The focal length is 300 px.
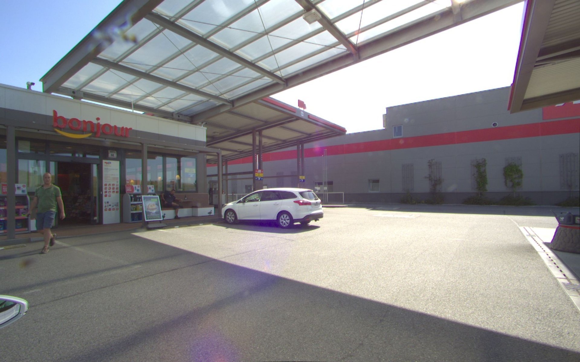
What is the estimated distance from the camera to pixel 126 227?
10.6m

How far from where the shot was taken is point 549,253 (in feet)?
22.8

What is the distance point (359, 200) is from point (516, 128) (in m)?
14.2

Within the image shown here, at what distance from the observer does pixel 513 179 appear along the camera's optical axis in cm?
2336

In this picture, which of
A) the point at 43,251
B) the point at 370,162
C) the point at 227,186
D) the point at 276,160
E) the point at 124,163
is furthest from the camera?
the point at 276,160

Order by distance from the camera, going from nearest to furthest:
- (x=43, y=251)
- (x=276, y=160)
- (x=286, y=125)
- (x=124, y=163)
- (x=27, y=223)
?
(x=43, y=251) < (x=27, y=223) < (x=124, y=163) < (x=286, y=125) < (x=276, y=160)

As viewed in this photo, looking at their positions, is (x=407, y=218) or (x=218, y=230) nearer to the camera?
(x=218, y=230)

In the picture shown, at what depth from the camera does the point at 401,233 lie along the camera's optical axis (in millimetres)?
10089

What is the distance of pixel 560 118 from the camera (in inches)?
863

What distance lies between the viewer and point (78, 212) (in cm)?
1312

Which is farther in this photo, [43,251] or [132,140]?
[132,140]

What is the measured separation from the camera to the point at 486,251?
731cm

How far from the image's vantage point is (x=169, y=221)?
11975 mm

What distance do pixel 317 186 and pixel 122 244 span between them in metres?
27.0

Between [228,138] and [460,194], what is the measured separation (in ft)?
66.3

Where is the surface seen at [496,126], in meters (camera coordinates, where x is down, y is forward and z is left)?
(-4.74, 24.18, -16.81)

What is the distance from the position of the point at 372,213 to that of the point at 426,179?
1181cm

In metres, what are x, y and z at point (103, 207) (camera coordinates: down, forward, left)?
(0.75, 11.15, 7.04)

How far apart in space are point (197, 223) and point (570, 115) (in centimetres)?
2682

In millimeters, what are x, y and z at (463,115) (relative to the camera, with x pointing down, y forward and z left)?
(-5824, 25466, -14847)

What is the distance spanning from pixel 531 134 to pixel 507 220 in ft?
43.0

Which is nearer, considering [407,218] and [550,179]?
[407,218]

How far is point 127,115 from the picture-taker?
12.0 metres
